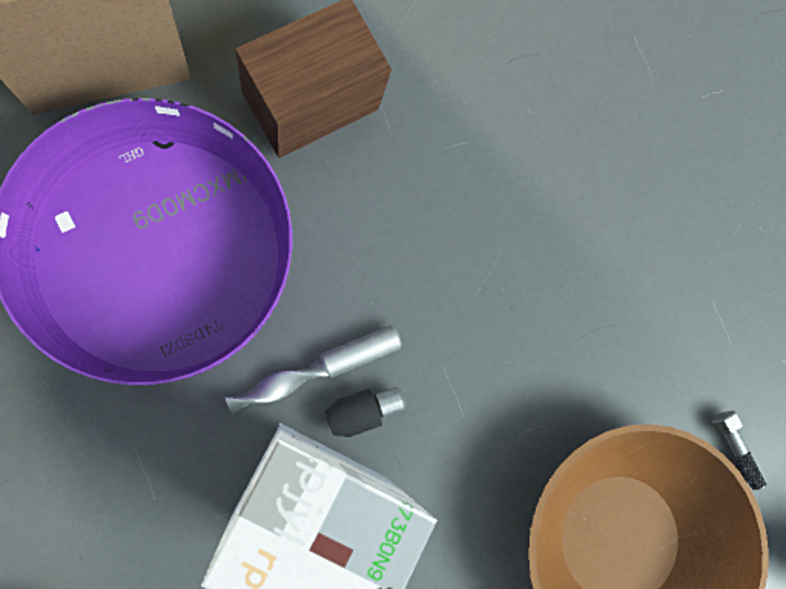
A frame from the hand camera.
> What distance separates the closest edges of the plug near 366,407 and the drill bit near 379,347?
Around 1 cm
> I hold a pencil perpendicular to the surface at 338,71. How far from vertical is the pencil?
Around 0 deg
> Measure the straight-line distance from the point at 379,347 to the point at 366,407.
Around 3 cm
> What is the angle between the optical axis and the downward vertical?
Around 11 deg
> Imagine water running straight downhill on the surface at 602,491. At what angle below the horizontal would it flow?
Around 0 deg
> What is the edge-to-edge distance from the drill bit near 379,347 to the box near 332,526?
Around 1 cm
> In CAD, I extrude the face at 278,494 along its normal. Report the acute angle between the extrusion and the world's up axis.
Around 0 deg
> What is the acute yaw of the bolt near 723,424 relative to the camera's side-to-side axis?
Around 64 deg
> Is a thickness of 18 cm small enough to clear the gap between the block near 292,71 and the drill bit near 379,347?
No
